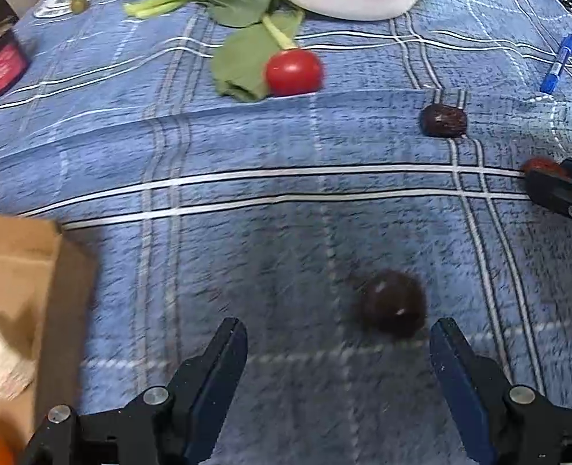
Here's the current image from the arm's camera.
Please determine whether the desk near <282, 142> is closer to the camera than the dark fruit near <392, 312>. Yes or no?
No.
How distant is the desk near <282, 142> from the dark fruit near <392, 312>?
10.0 cm.
Pixel <187, 321> — depth?
14.3 cm.
Can you tell how far pixel <309, 115> is from the camera?
18.0 cm.
How far does pixel <551, 161> lie from the point of view of this shot?
15.7 cm.
Guess how far pixel <381, 150> is from the lens.
17.0 cm.
